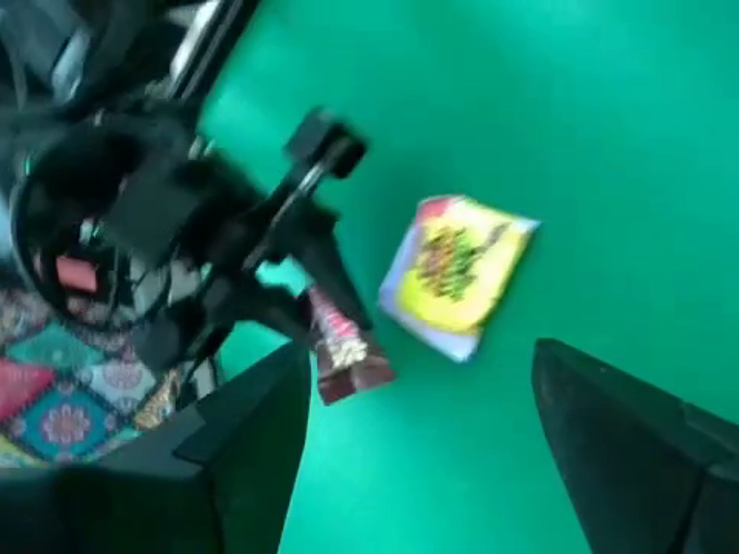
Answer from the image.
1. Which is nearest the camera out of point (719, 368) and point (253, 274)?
point (719, 368)
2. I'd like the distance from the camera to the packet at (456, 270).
approx. 27.3 cm
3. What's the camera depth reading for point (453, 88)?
approx. 31.0 cm
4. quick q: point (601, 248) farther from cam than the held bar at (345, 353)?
no
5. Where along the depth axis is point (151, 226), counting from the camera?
approx. 24.0 cm
